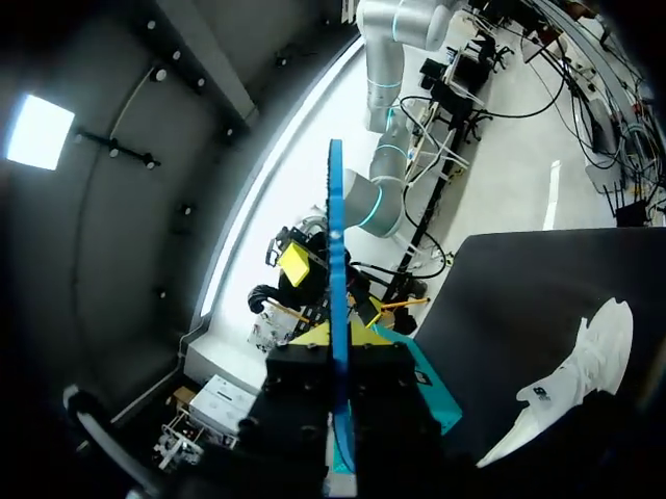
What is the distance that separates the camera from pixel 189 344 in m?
2.707

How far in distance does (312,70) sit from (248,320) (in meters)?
4.395

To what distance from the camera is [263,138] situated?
9.578 feet

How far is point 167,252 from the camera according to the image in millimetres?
2562

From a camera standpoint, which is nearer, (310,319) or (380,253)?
(310,319)

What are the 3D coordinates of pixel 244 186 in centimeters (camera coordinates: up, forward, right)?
(77.2, 276.4, -134.0)

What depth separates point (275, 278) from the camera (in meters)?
3.203

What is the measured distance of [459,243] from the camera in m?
2.096

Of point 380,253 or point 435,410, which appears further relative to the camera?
point 380,253

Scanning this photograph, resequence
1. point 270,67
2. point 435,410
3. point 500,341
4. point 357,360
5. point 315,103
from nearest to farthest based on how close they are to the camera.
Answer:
1. point 357,360
2. point 435,410
3. point 500,341
4. point 270,67
5. point 315,103

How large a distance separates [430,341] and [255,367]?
3.591 meters

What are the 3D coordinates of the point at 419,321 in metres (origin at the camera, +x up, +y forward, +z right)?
(-0.849, 2.120, 0.843)

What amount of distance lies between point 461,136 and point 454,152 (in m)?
0.340

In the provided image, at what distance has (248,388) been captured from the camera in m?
2.601

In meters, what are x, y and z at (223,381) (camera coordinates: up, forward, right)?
(-2.139, 2.505, -1.806)

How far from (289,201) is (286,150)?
853 millimetres

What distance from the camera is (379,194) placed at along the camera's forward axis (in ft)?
1.371

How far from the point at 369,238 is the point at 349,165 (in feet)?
3.808

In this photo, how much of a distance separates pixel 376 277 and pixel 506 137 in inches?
100.73

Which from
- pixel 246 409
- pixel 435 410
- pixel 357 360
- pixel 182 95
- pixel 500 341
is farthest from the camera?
pixel 246 409

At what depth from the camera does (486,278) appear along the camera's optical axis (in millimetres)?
466

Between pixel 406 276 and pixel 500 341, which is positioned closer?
pixel 500 341

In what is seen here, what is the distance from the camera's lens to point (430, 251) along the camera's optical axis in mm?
2724
